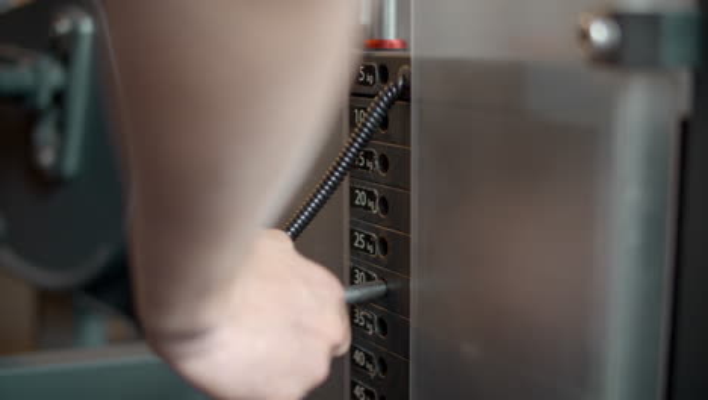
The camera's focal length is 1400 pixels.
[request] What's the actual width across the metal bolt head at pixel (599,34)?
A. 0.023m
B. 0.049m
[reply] A
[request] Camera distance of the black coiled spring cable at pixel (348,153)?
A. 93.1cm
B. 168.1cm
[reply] A
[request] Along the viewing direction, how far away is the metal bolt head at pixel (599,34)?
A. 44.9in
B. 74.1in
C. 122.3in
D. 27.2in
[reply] D
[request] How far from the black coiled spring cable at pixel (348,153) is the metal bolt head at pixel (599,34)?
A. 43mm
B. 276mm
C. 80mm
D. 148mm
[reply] B
